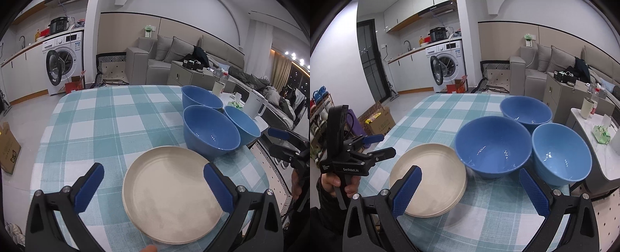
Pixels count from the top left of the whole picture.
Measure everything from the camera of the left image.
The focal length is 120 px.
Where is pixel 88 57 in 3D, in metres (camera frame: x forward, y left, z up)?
(1.176, 0.863, 0.936)

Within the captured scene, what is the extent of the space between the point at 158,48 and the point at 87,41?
111.2 cm

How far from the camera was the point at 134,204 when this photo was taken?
7.07 inches

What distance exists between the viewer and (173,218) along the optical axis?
0.565 ft

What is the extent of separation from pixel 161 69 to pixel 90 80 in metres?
0.997

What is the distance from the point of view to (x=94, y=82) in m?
1.454

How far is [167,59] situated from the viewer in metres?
1.644

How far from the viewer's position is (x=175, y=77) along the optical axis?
119.2cm

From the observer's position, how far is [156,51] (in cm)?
166.1

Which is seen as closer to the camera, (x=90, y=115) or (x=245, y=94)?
(x=90, y=115)

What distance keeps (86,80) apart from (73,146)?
5.023ft

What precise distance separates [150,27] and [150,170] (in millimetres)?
2180

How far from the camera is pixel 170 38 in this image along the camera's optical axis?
152.3cm

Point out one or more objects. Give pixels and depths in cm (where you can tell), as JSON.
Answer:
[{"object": "tabletop", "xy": [101, 124], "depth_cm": 33.6}, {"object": "white kettle", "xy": [256, 104]}]

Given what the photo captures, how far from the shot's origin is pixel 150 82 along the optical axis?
149.6 cm

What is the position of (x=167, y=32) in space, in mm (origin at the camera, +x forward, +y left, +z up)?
(1644, -254, 1764)

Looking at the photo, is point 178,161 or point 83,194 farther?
point 178,161
